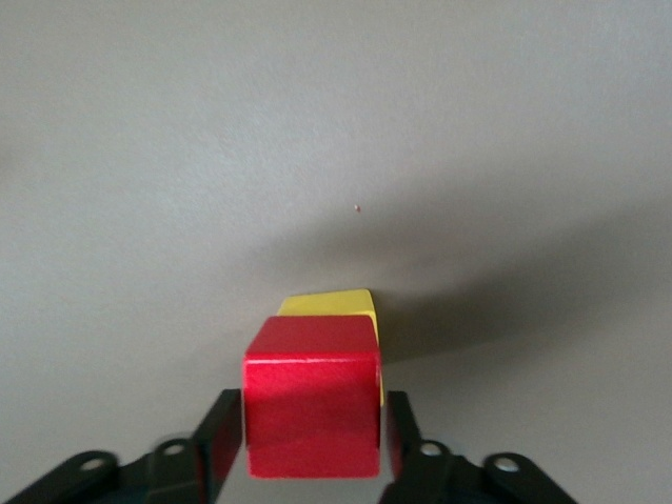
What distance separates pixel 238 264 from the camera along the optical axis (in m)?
0.240

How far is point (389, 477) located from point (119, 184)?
0.244 m

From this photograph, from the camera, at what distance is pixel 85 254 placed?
0.785 feet

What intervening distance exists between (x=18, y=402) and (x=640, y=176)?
1.307ft

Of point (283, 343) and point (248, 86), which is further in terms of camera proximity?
point (248, 86)

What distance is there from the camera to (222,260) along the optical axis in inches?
9.45

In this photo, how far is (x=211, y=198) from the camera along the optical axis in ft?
0.771

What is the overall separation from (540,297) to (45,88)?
1.011 feet

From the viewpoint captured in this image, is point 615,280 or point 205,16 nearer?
point 205,16

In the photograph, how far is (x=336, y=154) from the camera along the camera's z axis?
0.232m

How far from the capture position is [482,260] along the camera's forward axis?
9.47 inches

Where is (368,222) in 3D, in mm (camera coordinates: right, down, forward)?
(19, -17, 237)

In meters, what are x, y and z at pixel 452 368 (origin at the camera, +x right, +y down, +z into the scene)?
(0.072, 0.072, 0.250)

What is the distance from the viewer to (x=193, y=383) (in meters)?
0.250

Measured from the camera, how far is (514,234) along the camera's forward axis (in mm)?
239

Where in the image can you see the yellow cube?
(331, 307)

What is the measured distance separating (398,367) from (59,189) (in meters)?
0.225

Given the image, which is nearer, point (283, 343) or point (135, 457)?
point (283, 343)
